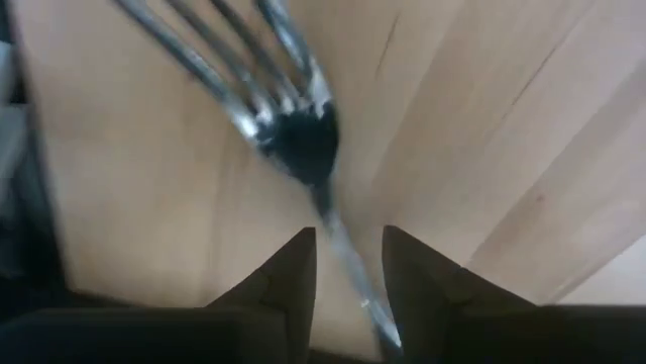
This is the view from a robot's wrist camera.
checking depth order, pixel (150, 341) or pixel (343, 292) nearer the camera?
Answer:
In the depth comparison of pixel (150, 341) and pixel (343, 292), the closer one is pixel (150, 341).
How far does pixel (150, 341) sit from pixel (599, 68)? A rough figure will do.
Answer:
The distance from pixel (599, 68) to pixel (150, 341) is 11 cm.
Next, the distance between pixel (343, 292) and pixel (603, 41). A rough figure will do.
Answer:
Between pixel (343, 292) and pixel (603, 41), the distance is 12 cm.
I'm wondering how far pixel (243, 30) is from pixel (471, 51). A rough figure will do.
Answer:
Pixel (471, 51) and pixel (243, 30) are 6 cm apart.
Let me know the depth of pixel (471, 51). A rough figure will do.
Answer:
Pixel (471, 51) has a depth from the camera of 8 cm.
